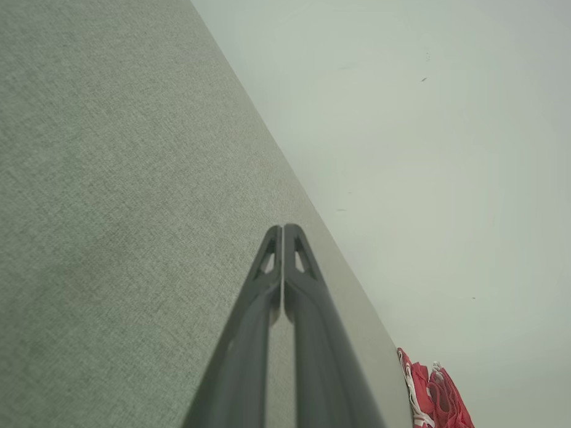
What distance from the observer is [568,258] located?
69.6 cm

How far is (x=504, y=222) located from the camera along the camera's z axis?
2.188 feet

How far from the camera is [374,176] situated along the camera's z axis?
0.644 meters

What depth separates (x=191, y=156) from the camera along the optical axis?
24.5cm

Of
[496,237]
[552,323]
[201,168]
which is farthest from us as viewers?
[552,323]

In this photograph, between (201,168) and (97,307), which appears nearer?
(97,307)

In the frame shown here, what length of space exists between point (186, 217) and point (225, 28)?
467 mm

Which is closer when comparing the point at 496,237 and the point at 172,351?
the point at 172,351

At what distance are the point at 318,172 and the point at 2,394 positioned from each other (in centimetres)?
60.1

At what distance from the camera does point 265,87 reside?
57.8 centimetres

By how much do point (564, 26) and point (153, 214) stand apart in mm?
689

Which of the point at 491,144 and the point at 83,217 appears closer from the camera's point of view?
the point at 83,217

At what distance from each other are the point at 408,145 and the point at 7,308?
0.637m

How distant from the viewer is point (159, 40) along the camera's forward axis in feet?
0.930

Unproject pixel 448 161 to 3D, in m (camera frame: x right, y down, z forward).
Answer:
(0.334, -0.107, 0.614)

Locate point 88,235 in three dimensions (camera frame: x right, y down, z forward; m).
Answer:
(-0.102, 0.011, 0.150)

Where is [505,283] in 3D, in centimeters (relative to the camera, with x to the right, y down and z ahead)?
(56.4, 17.8, 74.9)

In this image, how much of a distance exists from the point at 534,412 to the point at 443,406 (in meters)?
0.817

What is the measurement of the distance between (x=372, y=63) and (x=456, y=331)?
0.759m

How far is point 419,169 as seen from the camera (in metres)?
0.628

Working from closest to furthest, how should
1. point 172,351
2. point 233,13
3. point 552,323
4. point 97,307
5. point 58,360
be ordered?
point 58,360 → point 97,307 → point 172,351 → point 233,13 → point 552,323

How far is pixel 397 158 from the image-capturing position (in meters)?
0.621

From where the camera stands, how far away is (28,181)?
134 mm
